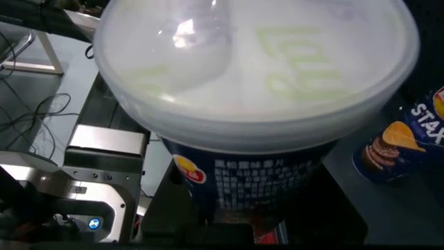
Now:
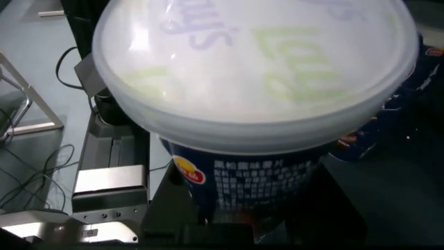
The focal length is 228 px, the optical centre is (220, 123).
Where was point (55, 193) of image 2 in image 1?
[42, 138]
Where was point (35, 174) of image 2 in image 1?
[26, 114]
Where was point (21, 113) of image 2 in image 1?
[20, 48]
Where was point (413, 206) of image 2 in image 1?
[424, 238]
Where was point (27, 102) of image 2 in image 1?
[29, 38]
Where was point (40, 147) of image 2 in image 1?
[36, 89]
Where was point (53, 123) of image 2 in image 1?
[54, 68]
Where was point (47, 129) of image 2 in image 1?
[46, 72]
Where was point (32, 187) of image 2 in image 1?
[21, 126]
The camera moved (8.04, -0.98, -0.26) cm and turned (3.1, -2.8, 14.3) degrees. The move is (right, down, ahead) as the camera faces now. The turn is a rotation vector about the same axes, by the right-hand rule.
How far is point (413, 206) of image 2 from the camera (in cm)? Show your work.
Same point in image 1: (424, 238)
Lens distortion: small
Without the rotation = (424, 238) rotated by (-3.1, 2.8, -14.3) degrees = (476, 200)
Disparity in x = 476 - 413 = 63 px
Pixels from centre = 476 - 220 = 256 px
Depth = (focal length * move right - pixels from centre * move ahead) / disparity = (228 * 8.04 - 256 * (-0.26)) / 63 = (1833.12 - (-66.56)) / 63 = 1899.68 / 63 = 30.2 cm
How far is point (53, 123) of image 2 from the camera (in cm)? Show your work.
Same point in image 1: (54, 68)
Lens distortion: small
Without the rotation = (54, 68) rotated by (-3.1, 2.8, -14.3) degrees = (65, 122)
Disparity in x = 65 - 53 = 12 px
Pixels from centre = 65 - 220 = -155 px
Depth = (focal length * move right - pixels from centre * move ahead) / disparity = (228 * 8.04 - (-155) * (-0.26)) / 12 = (1833.12 - 40.3) / 12 = 1792.82 / 12 = 149.4 cm
